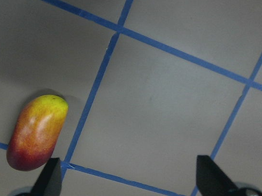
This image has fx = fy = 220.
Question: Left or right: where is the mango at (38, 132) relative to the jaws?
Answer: Left, as far as I can tell.

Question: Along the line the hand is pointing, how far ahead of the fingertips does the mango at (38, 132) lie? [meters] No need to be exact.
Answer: I'd say 0.13 m.

